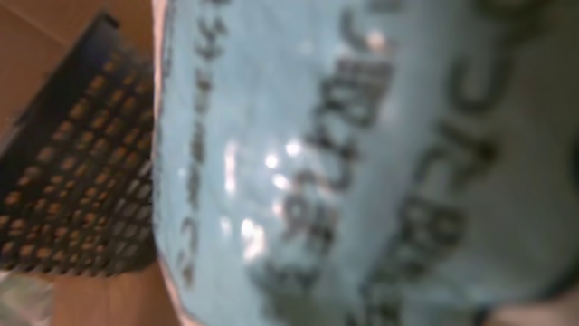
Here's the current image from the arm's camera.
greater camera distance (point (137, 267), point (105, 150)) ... point (137, 267)
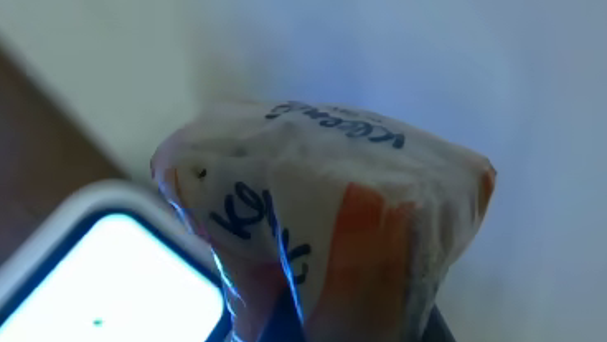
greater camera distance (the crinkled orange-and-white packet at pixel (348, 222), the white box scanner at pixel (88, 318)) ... white box scanner
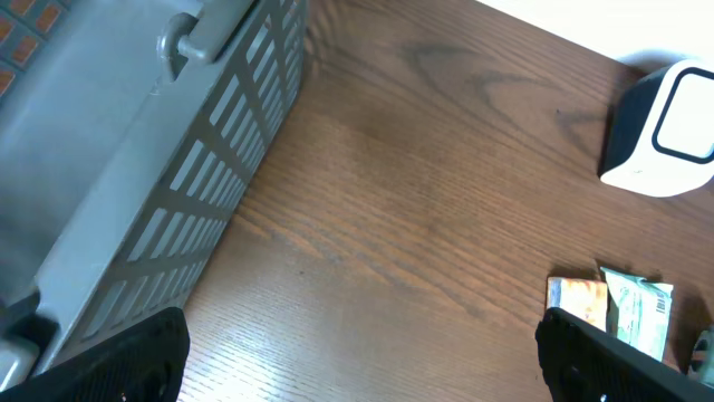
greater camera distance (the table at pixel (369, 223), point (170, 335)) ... table at pixel (369, 223)
